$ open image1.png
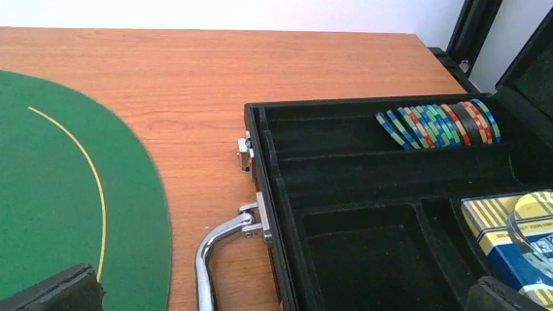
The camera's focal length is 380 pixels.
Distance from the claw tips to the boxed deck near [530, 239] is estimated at 17 cm.
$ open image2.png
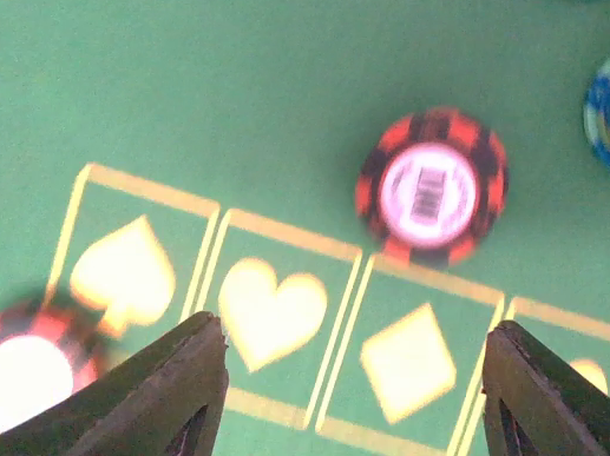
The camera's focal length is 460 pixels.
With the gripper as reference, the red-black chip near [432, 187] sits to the right.
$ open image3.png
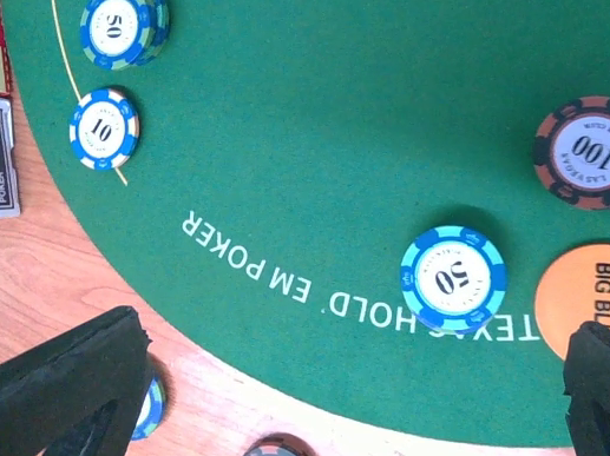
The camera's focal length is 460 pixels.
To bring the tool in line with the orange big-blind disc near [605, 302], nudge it right.
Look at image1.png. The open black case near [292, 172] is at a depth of 23 cm.
